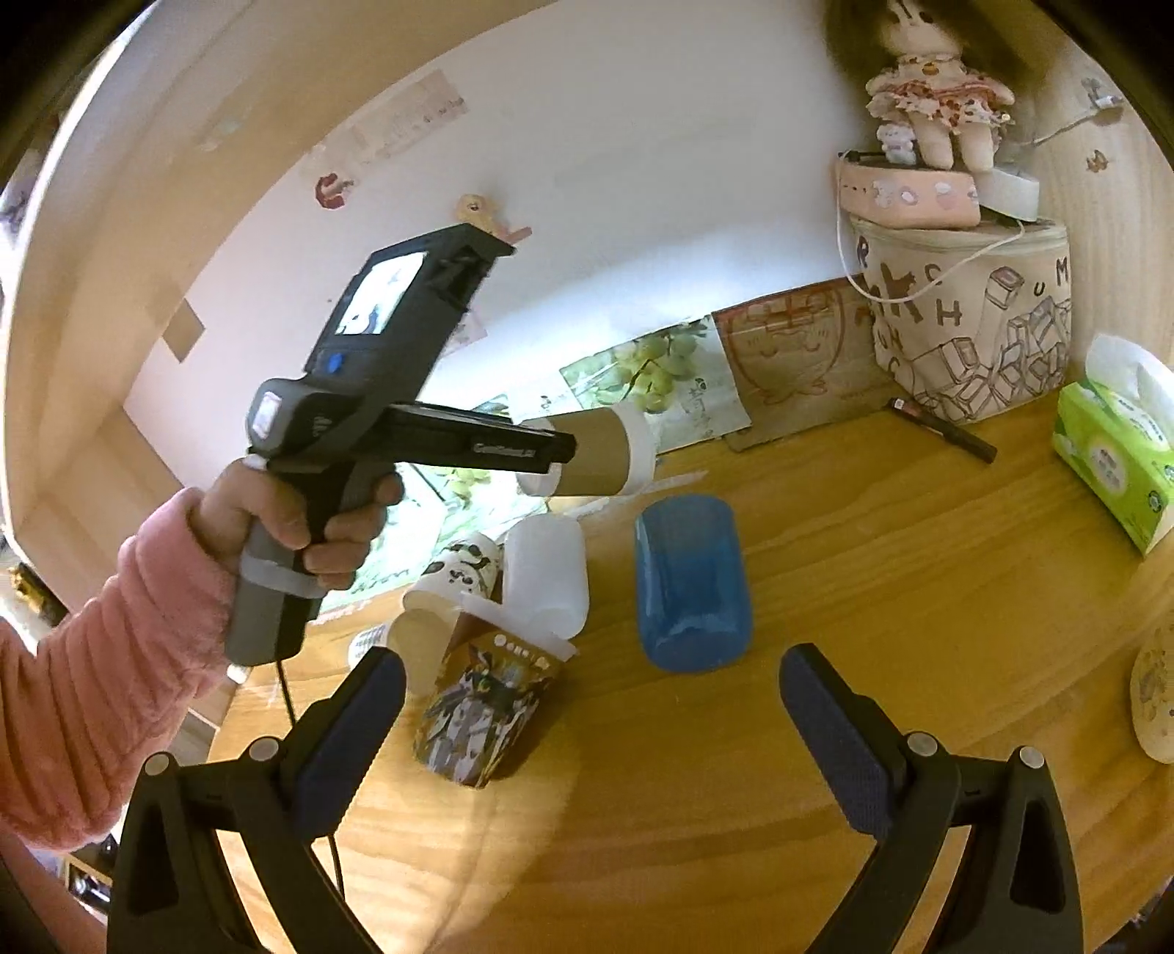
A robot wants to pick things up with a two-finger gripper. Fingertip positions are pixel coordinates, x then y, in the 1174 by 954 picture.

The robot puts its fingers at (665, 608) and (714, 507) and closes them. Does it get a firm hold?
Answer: No

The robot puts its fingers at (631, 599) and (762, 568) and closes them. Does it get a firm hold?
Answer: Yes

